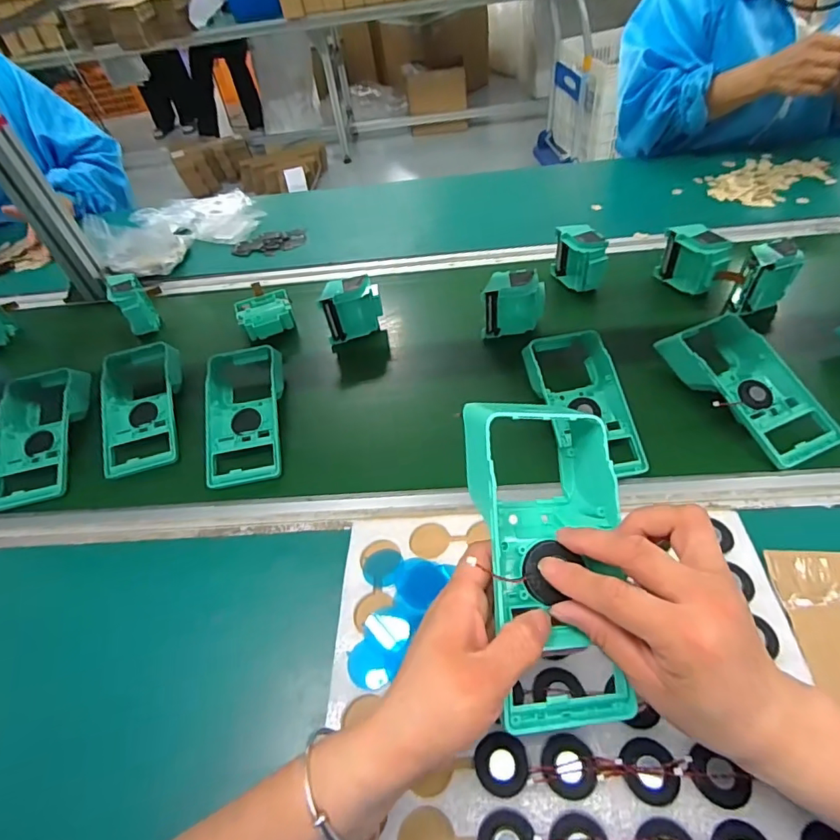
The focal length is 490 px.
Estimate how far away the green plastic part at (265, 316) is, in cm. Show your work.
Opposite edges: (237, 324), (291, 304)
Physical span: about 8.1 cm
Span in the image = sqrt((291 - 237)^2 + (324 - 304)^2) = 58 px
Distance from the camera = focal length * physical span / span in the image = 490 * 8.1 / 58 = 68.4 cm
